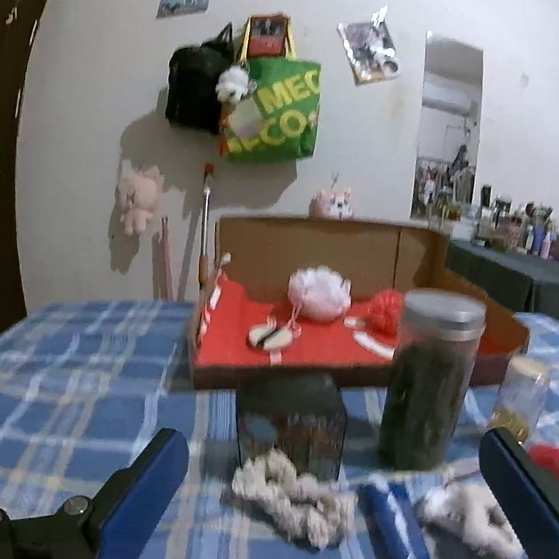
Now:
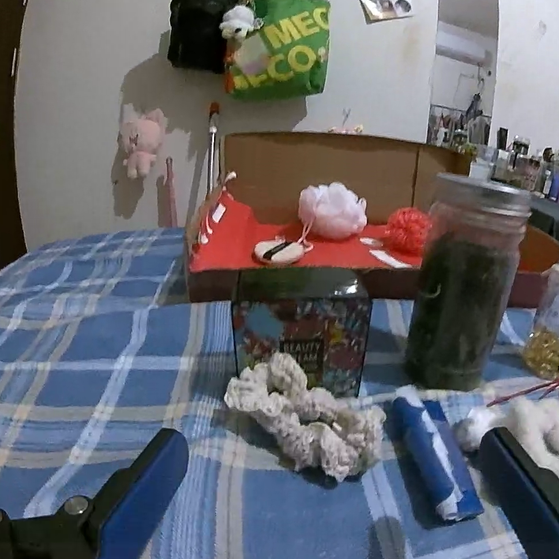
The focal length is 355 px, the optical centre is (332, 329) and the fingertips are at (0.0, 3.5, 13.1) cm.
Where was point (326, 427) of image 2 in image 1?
[311, 509]
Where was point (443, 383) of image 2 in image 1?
[411, 463]
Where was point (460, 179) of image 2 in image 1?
[422, 304]
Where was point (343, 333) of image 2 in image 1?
[324, 436]
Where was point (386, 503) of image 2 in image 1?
out of view
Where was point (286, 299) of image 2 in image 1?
[279, 411]
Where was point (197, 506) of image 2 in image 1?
out of view
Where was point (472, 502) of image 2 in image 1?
out of view
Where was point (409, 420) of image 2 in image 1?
[376, 503]
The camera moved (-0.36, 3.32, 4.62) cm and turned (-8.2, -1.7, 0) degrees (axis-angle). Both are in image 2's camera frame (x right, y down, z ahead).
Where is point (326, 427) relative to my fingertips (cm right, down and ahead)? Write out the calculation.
Match in image 1: (311, 509)
Lens distortion: too large to triangulate
Estimated depth ~ 15.4 cm
Right of the camera ~ -0.3 cm
Down from the camera ~ 4.4 cm
From the fingertips = (right, down, depth) - fingertips = (-0.3, 4.4, 15.4) - (0.0, 3.5, 13.1) = (-0.3, 0.9, 2.3) cm
Is that point where the fingertips would close? no
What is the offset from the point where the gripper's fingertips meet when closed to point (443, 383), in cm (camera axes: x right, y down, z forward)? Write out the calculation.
Match in image 1: (411, 463)
Lens distortion: too large to triangulate
Estimated depth ~ 21.0 cm
Right of the camera ~ 6.9 cm
Down from the camera ~ 3.3 cm
From the fingertips = (right, down, depth) - fingertips = (6.9, 3.3, 21.0) - (0.0, 3.5, 13.1) = (6.9, -0.2, 7.9) cm
Is that point where the fingertips would close? no
